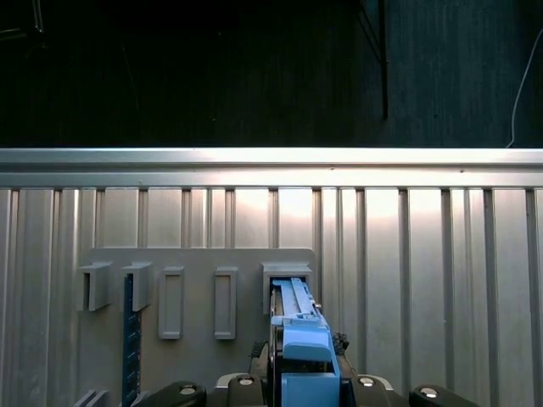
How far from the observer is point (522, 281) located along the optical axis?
301 mm

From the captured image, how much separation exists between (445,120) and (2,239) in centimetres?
114.1

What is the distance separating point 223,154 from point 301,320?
7.84 inches

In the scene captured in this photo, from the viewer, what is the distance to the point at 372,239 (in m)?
0.304

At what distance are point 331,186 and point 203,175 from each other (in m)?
0.117

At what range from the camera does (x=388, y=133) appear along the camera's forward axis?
3.463 feet

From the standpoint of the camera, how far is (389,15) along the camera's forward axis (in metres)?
1.083

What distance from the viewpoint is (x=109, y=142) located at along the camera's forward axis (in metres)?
1.062

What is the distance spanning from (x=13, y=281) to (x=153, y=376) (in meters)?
0.151

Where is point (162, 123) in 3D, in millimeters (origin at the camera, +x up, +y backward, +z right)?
(267, -1063, -346)

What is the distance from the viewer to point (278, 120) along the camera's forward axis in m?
1.059

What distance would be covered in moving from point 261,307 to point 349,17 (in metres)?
1.094

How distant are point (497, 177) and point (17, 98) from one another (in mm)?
1331

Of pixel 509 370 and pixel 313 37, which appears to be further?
pixel 313 37

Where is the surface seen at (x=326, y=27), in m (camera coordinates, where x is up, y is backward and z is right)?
(0.583, -1.081, 0.177)

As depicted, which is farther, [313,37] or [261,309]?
[313,37]

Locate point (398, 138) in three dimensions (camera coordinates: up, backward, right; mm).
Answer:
(216, -1054, 400)

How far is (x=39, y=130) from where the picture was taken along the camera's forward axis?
1.070m

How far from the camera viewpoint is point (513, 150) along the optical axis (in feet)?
1.006

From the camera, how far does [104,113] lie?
1.069m

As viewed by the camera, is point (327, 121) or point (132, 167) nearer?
point (132, 167)
